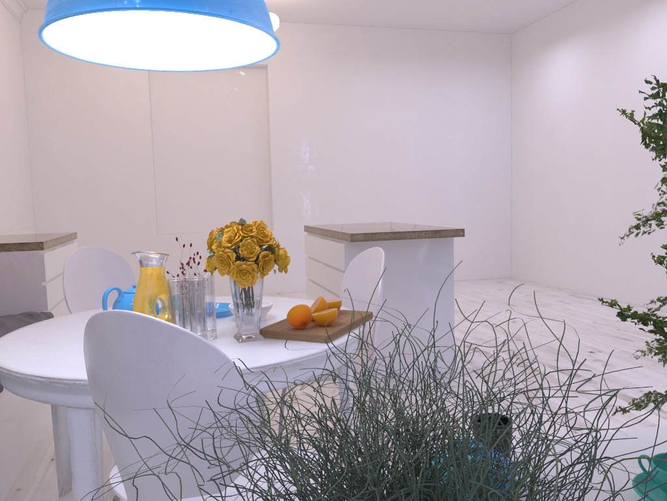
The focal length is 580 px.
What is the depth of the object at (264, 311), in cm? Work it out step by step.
Endpoints: (229, 309), (272, 306)
Real size ≈ 14.4 cm
Apparent size = sqrt((272 - 229)^2 + (309 - 306)^2) = 43 px
Depth = focal length * real size / apparent size = 580 * 14.4 / 43 = 194.2 cm
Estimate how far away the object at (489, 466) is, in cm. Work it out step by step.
Endpoints: (456, 451), (510, 451)
Real size ≈ 7.3 cm
Apparent size = 510 - 456 = 54 px
Depth = focal length * real size / apparent size = 580 * 7.3 / 54 = 78.4 cm
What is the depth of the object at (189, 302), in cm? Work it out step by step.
Endpoints: (205, 273), (205, 338)
Real size ≈ 18.5 cm
Apparent size = 338 - 273 = 65 px
Depth = focal length * real size / apparent size = 580 * 18.5 / 65 = 165.1 cm
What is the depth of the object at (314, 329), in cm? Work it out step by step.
Endpoints: (260, 334), (373, 316)
Real size ≈ 35.3 cm
Apparent size = sqrt((373 - 260)^2 + (334 - 316)^2) = 114 px
Depth = focal length * real size / apparent size = 580 * 35.3 / 114 = 179.6 cm
